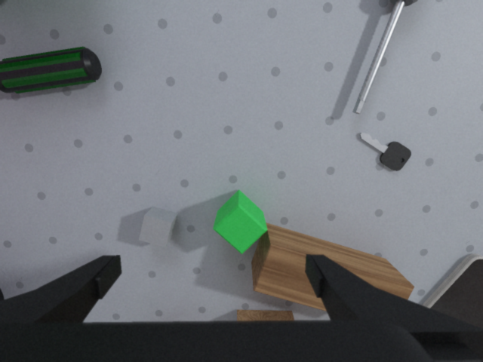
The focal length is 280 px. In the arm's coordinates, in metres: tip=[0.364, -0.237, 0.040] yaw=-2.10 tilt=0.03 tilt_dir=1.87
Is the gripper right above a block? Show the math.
Block: pixel (240, 222)
Where the gripper would land: (227, 191)
Error right in the picture ≈ 0.012 m
Error up in the picture ≈ -0.012 m
Picture right, in the arm's axes = (cos(yaw), sin(yaw)) = (cos(-2.10), sin(-2.10)) = (-0.505, -0.863)
Picture up, in the arm's axes = (-sin(yaw), cos(yaw)) = (0.863, -0.505)
Move = error right × picture right + error up × picture up = 0.012 × (-0.505, -0.863) + (-0.012) × (0.863, -0.505) = (-0.016, -0.004) m
Goal = tip + move = (0.364, -0.237) + (-0.016, -0.004) = (0.348, -0.241) m
Distance to move = √((-0.016)² + (-0.004)²) = 0.016 m
Lined up (within 0.02 m)? 0.016 < 0.02, so yes
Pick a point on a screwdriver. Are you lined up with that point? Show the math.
Screwdriver: pixel (49, 70)
Where the gripper would land: (227, 191)
Error right in the picture ≈ -0.128 m
Error up in the picture ≈ 0.098 m
Picture right, in the arm's axes = (cos(yaw), sin(yaw)) = (cos(-2.10), sin(-2.10)) = (-0.505, -0.863)
Picture up, in the arm's axes = (-sin(yaw), cos(yaw)) = (0.863, -0.505)
Move = error right × picture right + error up × picture up = -0.128 × (-0.505, -0.863) + 0.098 × (0.863, -0.505) = (0.149, 0.061) m
Goal = tip + move = (0.364, -0.237) + (0.149, 0.061) = (0.513, -0.176) m
Distance to move = √(0.149² + 0.061²) = 0.161 m
Lined up (within 0.02 m)? 0.161 ≥ 0.02, so no
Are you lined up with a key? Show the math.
Key: pixel (389, 152)
Where the gripper would land: (227, 191)
Error right in the picture ≈ 0.139 m
Error up in the picture ≈ 0.035 m
Picture right, in the arm's axes = (cos(yaw), sin(yaw)) = (cos(-2.10), sin(-2.10)) = (-0.505, -0.863)
Picture up, in the arm's axes = (-sin(yaw), cos(yaw)) = (0.863, -0.505)
Move = error right × picture right + error up × picture up = 0.139 × (-0.505, -0.863) + 0.035 × (0.863, -0.505) = (-0.040, -0.138) m
Goal = tip + move = (0.364, -0.237) + (-0.040, -0.138) = (0.324, -0.375) m
Distance to move = √((-0.040)² + (-0.138)²) = 0.144 m
Lined up (within 0.02 m)? 0.144 ≥ 0.02, so no
